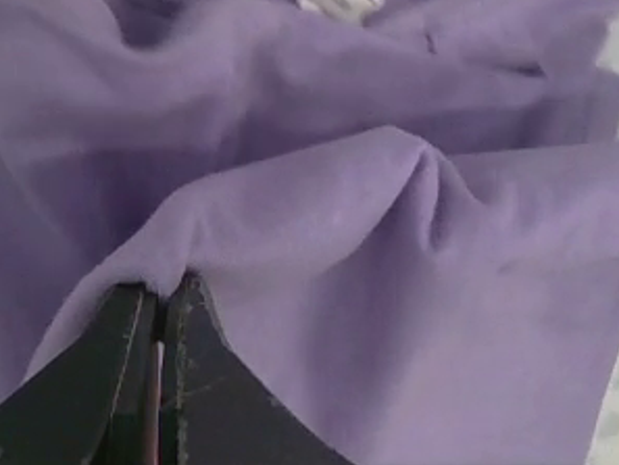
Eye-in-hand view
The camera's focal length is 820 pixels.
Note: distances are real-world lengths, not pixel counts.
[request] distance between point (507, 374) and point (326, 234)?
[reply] roughly 9.5 cm
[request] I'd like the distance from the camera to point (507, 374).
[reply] roughly 24.0 cm
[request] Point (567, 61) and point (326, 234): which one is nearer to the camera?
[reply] point (326, 234)
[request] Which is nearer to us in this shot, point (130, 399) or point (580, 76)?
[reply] point (130, 399)
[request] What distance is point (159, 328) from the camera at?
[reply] roughly 11.6 cm
